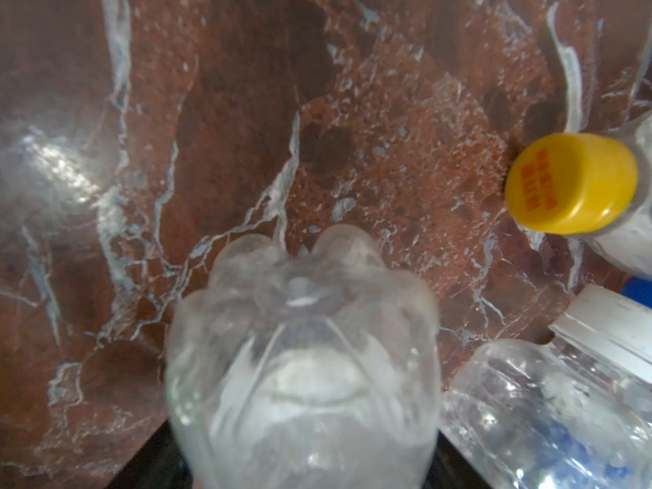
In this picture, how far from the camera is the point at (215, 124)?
Around 0.071 m.

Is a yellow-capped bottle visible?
Yes.

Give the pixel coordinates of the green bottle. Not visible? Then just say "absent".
absent

